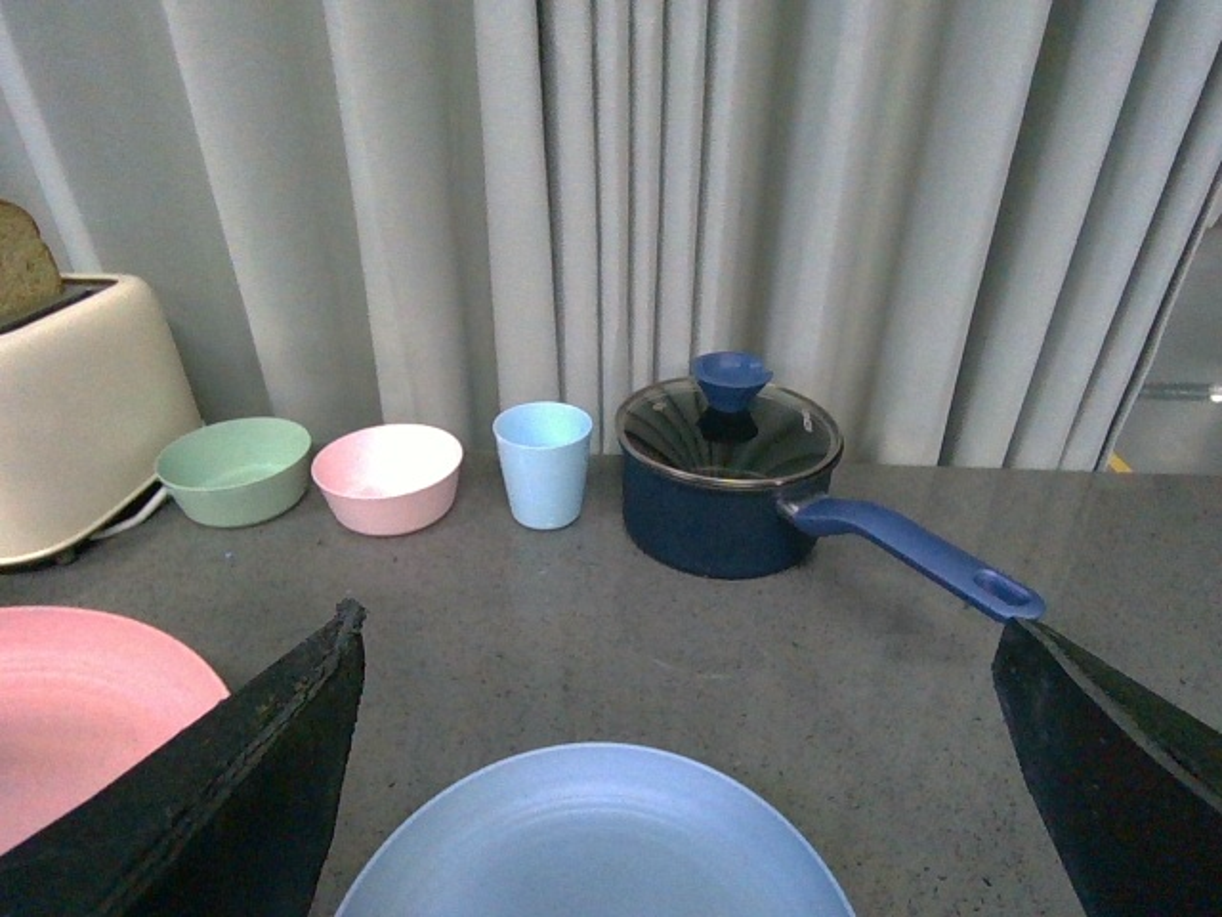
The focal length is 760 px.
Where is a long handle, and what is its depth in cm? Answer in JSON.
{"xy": [930, 554], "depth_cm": 41.3}
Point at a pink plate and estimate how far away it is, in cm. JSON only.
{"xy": [100, 688], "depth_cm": 41.4}
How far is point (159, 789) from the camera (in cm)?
6.7
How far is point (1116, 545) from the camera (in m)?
0.59
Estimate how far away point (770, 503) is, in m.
0.51
